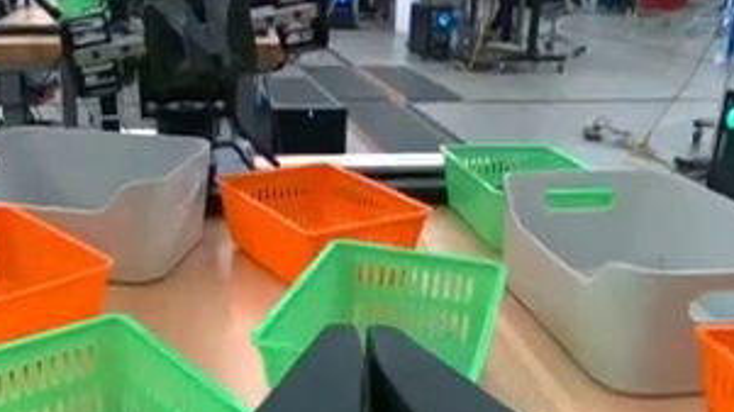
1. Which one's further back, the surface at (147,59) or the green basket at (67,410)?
surface at (147,59)
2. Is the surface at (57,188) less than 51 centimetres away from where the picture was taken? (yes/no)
no
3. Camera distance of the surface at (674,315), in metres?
0.458
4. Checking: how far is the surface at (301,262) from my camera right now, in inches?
22.8
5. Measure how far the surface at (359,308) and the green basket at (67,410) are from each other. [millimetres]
213
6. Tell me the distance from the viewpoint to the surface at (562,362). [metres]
0.516
